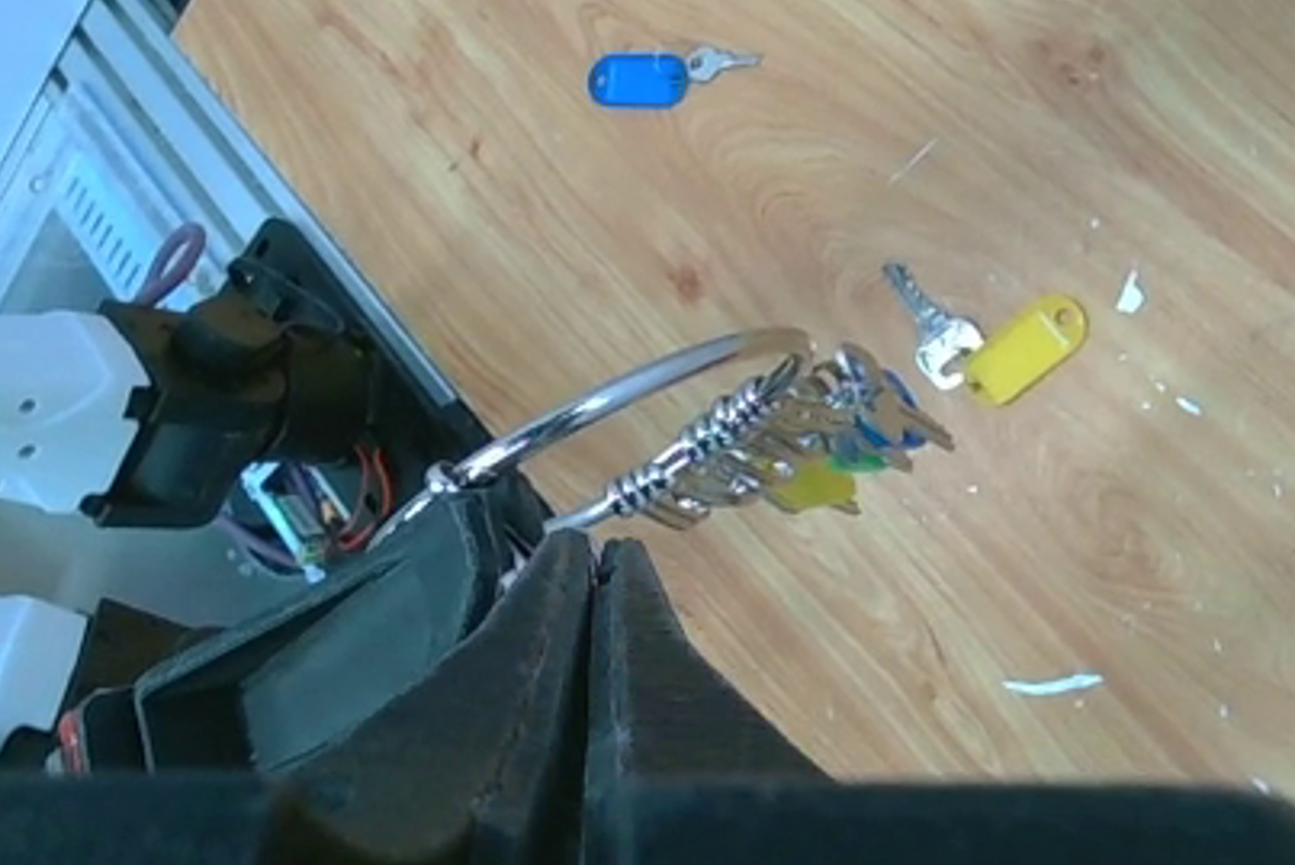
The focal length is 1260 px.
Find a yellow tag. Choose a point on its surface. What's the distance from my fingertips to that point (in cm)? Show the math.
Where the fingertips would meet: pixel (594, 567), depth ~ 14.9 cm
Yellow tag: pixel (1049, 332), depth ~ 43.8 cm
Ahead = object depth - fingertip depth = 43.8 - 14.9 = 28.9 cm
Right of the fingertips ~ 14.7 cm
Down from the fingertips ~ -4.4 cm
Distance = sqrt(ahead**2 + right**2 + down**2) = sqrt(28.9**2 + 14.7**2 + (-4.4)**2) = 32.7 cm
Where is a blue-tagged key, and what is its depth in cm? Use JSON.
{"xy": [628, 81], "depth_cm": 52.8}
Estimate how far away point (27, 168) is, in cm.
75.1
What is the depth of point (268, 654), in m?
0.20
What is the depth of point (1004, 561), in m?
0.45
